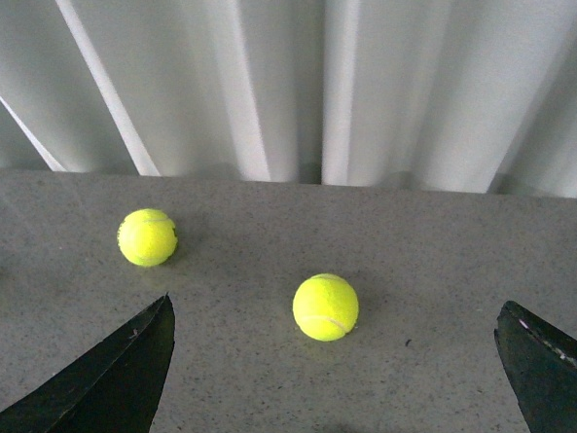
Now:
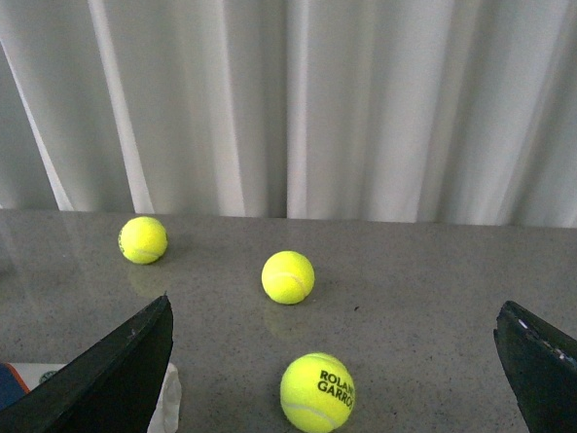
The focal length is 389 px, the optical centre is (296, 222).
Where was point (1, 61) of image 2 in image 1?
out of view
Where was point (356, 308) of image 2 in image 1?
[408, 342]
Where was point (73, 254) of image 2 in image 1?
[71, 245]
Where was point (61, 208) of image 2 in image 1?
[53, 168]
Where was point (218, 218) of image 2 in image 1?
[237, 185]
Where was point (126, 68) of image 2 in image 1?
[88, 3]
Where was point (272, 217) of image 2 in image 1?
[304, 183]
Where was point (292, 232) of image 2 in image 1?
[329, 209]
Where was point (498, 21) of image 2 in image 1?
out of view
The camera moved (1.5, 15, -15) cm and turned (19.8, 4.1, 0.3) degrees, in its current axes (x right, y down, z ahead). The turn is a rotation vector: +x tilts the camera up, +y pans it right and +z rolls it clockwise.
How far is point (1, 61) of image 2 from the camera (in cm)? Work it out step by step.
Same point in image 1: out of view, so can't triangulate
Depth by eye ≈ 59.3 cm
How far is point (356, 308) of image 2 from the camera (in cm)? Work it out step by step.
Same point in image 1: (408, 342)
Lens distortion: small
Without the rotation = (408, 342) rotated by (-19.8, -4.1, -0.3) degrees = (398, 509)
Shift in y = 509 - 308 = 201 px
Pixels from centre = 509 - 222 = 287 px
Depth = (focal length · move down - pixels from centre · move ahead) / shift = (389 · 15 - 287 · (-15)) / 201 = (5835 - (-4305)) / 201 = 10140 / 201 = 50.4 cm
